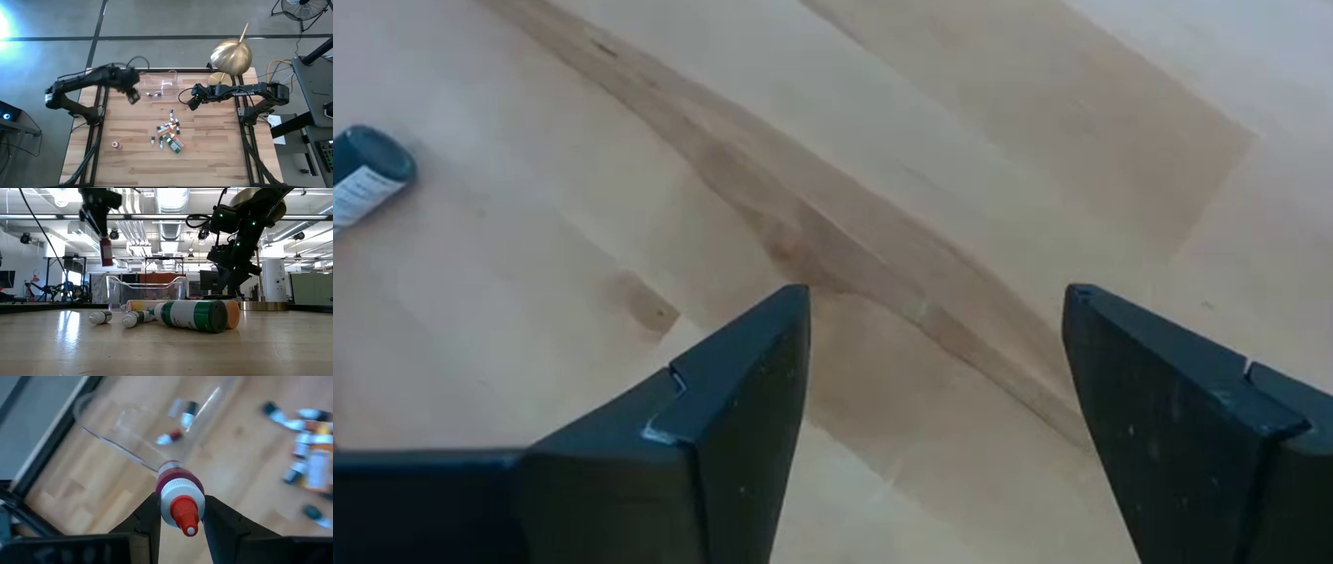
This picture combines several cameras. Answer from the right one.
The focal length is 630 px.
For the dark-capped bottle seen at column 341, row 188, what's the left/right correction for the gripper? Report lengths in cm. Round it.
left 15 centimeters
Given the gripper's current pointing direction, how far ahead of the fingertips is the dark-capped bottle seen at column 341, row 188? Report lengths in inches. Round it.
~2 inches
